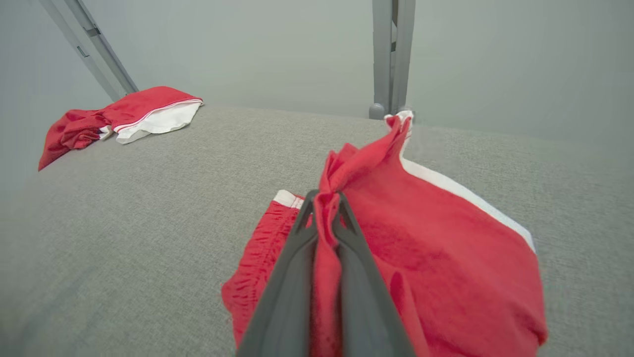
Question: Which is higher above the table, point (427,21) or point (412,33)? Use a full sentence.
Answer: The one that's higher is point (427,21).

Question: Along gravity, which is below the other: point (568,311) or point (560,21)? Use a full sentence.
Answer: The one that's lower is point (568,311).

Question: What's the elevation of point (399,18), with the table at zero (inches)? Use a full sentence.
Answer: Point (399,18) is 2.4 inches above the table.

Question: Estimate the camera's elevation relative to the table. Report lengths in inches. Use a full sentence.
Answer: The lens's height over the table is 7.0 inches.

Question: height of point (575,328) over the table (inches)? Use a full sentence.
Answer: Point (575,328) is 0.0 inches above the table.

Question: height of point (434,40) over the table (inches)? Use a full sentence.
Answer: Point (434,40) is 0.8 inches above the table.

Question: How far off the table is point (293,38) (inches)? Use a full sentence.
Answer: Measured up from the table, point (293,38) is at 1.3 inches.

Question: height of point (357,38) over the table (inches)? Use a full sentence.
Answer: Measured up from the table, point (357,38) is at 1.1 inches.

